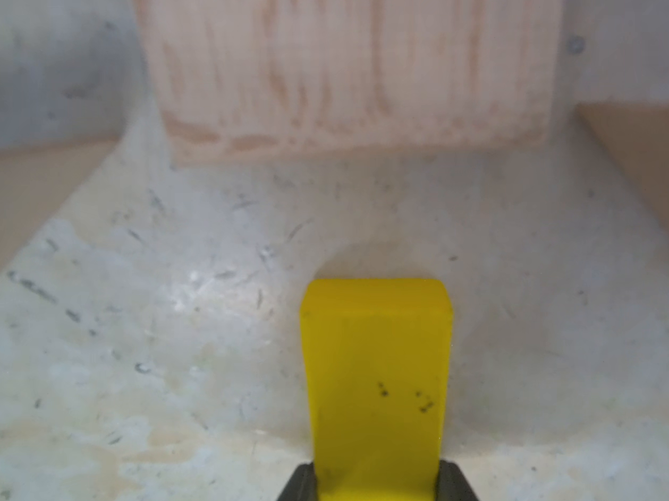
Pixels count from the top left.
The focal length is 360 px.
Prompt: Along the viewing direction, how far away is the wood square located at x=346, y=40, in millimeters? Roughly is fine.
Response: 50 mm.

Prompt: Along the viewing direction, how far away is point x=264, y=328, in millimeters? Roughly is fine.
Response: 86 mm.

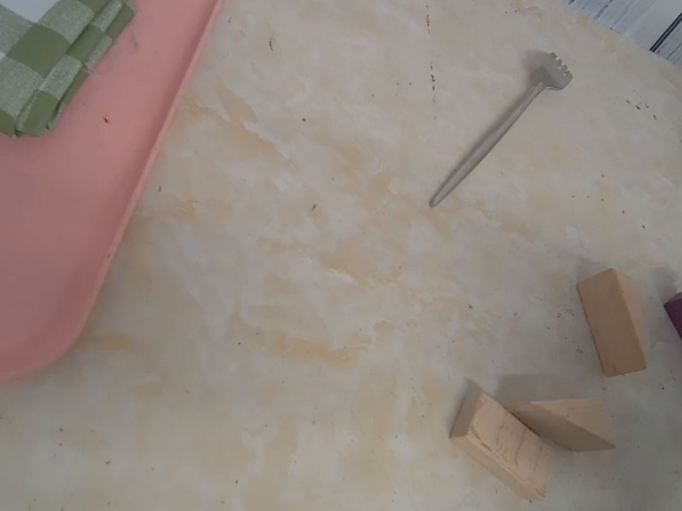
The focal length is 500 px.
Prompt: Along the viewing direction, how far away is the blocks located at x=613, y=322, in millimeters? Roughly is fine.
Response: 346 mm.

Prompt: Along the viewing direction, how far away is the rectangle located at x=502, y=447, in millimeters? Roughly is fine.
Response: 281 mm.

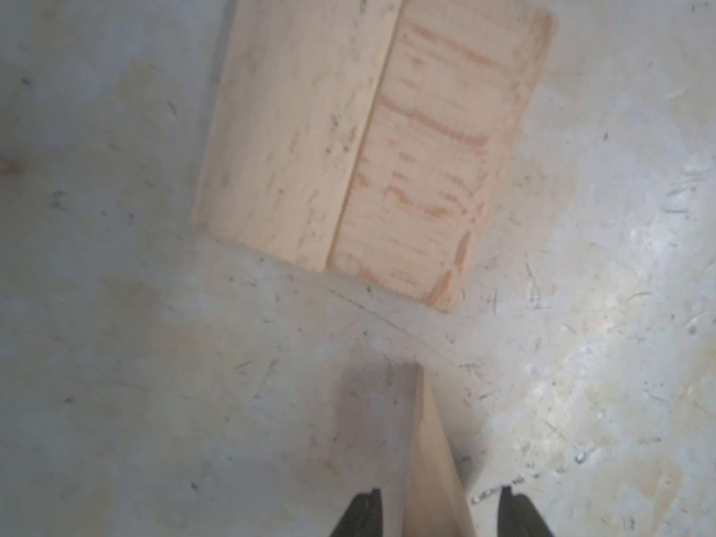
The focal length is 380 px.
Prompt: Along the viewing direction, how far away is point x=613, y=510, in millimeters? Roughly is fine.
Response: 93 mm.

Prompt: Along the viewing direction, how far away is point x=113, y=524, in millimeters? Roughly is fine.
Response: 113 mm.

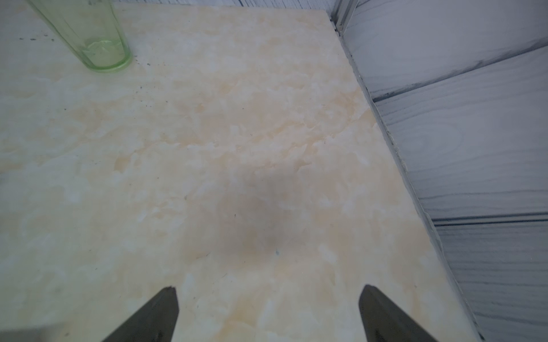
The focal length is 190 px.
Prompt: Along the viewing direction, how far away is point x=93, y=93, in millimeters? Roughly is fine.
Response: 245 mm.

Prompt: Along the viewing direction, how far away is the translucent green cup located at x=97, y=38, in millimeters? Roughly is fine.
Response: 220 mm.

